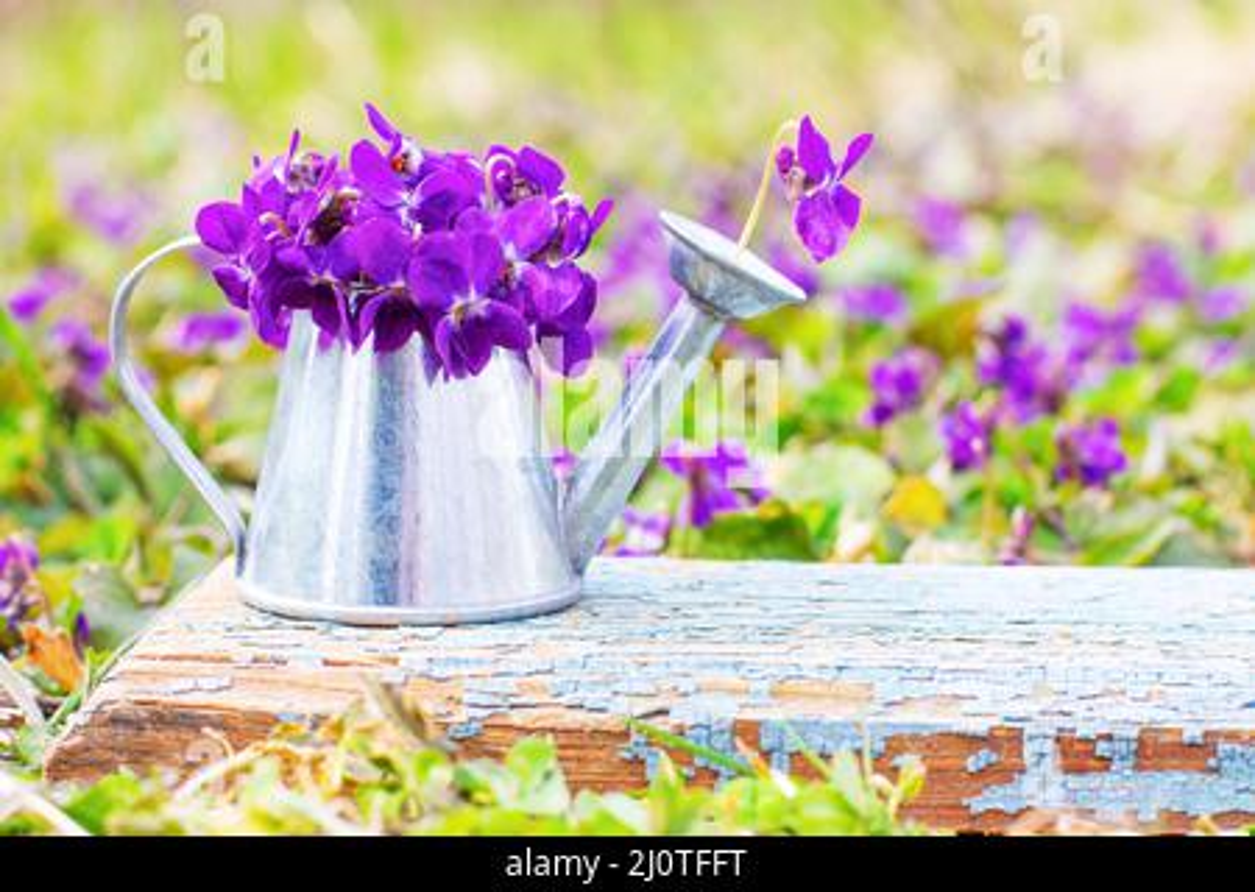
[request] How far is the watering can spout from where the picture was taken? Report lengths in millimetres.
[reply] 600 mm
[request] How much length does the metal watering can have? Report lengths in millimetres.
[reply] 111 mm
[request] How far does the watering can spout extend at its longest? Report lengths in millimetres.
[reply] 64 mm
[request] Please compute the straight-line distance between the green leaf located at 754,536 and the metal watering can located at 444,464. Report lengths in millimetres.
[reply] 137 mm
